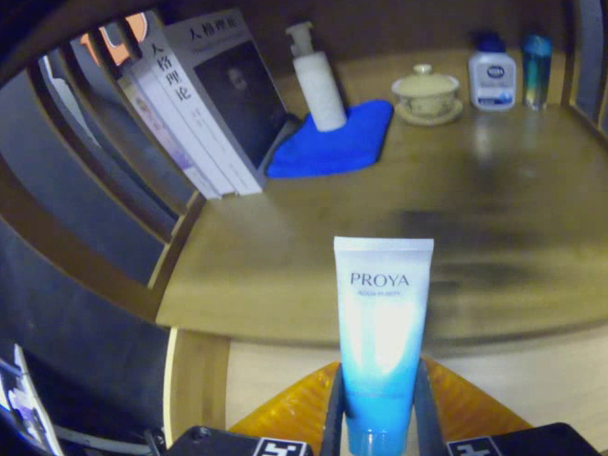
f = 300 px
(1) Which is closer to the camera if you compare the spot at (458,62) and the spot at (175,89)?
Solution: The spot at (175,89)
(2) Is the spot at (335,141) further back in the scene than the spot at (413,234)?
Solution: Yes
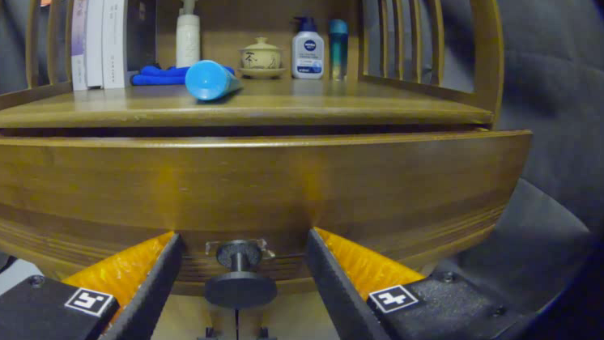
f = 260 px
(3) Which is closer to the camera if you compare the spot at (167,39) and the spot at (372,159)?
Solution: The spot at (372,159)
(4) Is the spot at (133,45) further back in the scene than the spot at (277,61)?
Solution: No
